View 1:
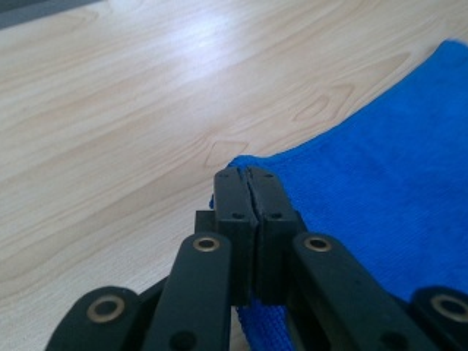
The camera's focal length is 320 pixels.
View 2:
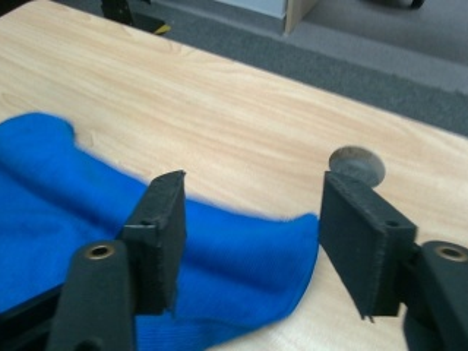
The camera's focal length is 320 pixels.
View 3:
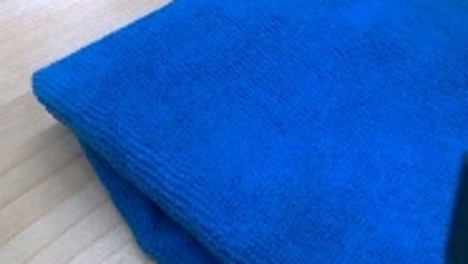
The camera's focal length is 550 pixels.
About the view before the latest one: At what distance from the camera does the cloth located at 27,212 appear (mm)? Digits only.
266
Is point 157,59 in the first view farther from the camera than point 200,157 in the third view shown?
yes
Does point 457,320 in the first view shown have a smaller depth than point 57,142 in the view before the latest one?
yes
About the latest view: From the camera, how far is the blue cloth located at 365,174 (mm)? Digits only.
167
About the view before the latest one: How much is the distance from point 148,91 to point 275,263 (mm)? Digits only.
245
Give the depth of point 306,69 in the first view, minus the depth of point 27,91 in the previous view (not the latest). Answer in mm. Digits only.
-127
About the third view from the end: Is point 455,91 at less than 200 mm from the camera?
no
